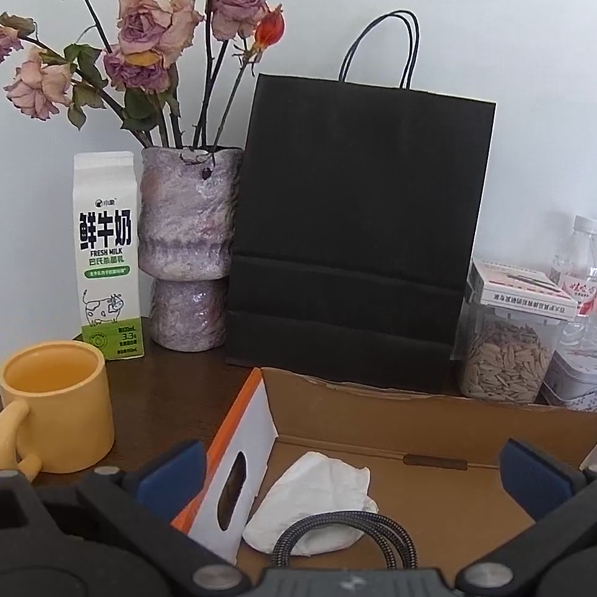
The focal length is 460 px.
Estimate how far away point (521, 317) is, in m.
0.46
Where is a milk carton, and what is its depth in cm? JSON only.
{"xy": [103, 176], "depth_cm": 42.2}
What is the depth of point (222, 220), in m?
0.49
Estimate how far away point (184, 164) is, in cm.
44.3
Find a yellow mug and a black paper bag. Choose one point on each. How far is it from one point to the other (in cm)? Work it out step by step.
Yellow mug: pixel (55, 416), depth ≈ 28.7 cm
Black paper bag: pixel (361, 184), depth ≈ 46.0 cm
Offset in the image plane ≈ 31.3 cm
Depth offset = 46.0 - 28.7 = 17.3 cm
Distance = √(offset in the image plane² + depth offset²) = √(31.3² + 17.3²) = 35.8 cm
